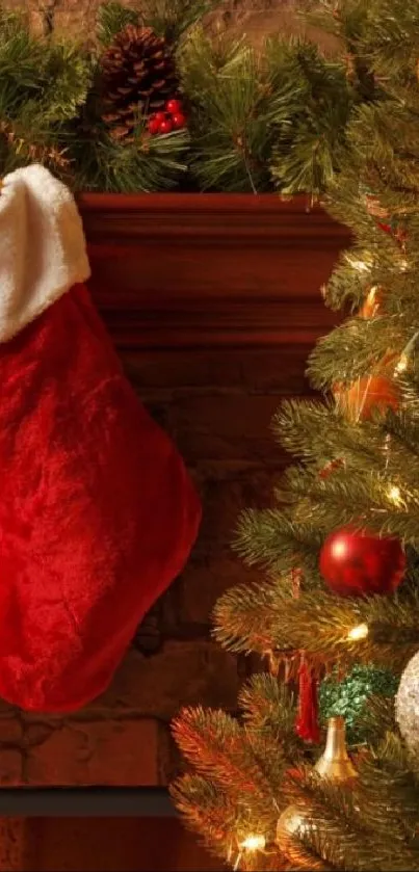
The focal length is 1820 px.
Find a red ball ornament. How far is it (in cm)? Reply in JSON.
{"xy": [362, 562], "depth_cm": 133.8}
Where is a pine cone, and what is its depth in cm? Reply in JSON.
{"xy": [135, 79], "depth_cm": 162.0}
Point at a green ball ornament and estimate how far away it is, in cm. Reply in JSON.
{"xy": [354, 696], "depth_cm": 143.1}
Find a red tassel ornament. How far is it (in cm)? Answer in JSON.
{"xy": [308, 704], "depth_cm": 142.7}
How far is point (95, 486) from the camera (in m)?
1.555
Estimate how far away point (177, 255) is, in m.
1.648
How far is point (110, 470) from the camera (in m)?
1.563
